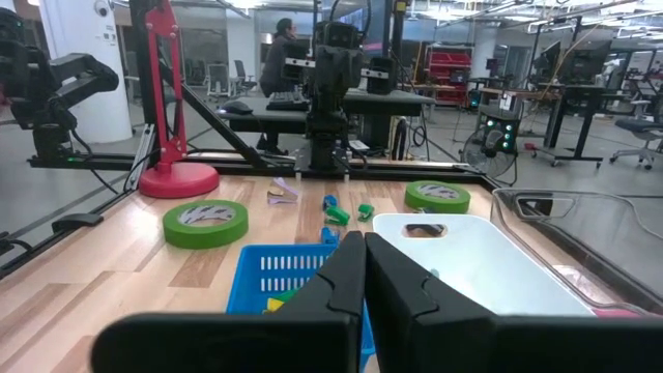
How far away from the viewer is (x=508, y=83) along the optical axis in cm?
412.8

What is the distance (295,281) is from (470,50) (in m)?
4.607

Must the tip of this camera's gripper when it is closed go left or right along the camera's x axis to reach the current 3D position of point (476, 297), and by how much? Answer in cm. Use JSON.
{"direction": "right", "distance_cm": 15.1}

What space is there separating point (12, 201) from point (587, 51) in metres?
5.438

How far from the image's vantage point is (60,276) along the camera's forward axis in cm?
38.2

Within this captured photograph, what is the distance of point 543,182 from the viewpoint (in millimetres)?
3438

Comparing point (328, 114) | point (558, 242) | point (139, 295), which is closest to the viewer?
point (139, 295)

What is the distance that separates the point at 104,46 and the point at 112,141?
0.989 meters

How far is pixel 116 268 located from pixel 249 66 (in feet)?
13.314

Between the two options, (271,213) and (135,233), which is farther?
(271,213)

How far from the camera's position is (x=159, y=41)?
23.33 inches

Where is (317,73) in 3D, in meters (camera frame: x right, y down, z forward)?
(-0.026, -0.187, 0.542)

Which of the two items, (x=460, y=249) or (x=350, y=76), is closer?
(x=460, y=249)

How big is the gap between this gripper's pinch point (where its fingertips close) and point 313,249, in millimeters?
261

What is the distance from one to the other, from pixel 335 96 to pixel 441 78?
4.168 meters

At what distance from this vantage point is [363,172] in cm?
76.7

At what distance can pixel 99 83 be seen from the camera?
2.582ft

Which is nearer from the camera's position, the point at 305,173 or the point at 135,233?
the point at 135,233

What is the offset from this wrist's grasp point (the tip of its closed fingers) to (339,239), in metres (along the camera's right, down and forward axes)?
(-0.002, 0.056, 0.381)

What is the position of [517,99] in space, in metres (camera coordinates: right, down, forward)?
(2.232, -1.078, 4.041)

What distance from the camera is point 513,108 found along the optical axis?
4071 millimetres

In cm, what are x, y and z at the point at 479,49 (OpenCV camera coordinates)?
(183.9, -176.2, 420.6)

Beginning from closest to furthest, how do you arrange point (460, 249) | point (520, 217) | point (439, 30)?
1. point (460, 249)
2. point (520, 217)
3. point (439, 30)

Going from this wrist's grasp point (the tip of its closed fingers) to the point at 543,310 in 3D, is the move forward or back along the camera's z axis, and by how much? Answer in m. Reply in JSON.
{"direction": "forward", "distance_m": 0.182}

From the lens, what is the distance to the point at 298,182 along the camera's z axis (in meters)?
0.722

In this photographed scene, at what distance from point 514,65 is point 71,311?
4.787 meters

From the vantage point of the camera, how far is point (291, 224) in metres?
0.537
